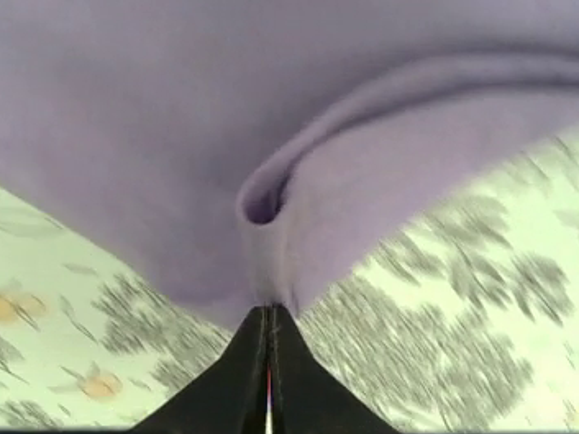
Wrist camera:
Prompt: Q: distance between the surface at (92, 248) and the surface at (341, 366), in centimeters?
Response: 9.4

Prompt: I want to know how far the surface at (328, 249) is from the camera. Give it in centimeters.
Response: 18.8

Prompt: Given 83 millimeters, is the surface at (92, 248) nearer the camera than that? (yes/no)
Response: No.

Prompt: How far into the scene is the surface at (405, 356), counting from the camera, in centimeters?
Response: 22.1

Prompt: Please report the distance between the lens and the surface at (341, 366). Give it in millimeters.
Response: 223

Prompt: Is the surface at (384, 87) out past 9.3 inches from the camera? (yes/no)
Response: No.

